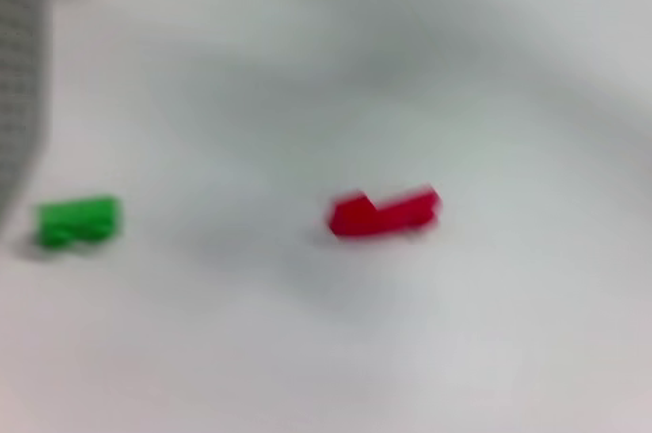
What length does the green block have (m)?
0.03
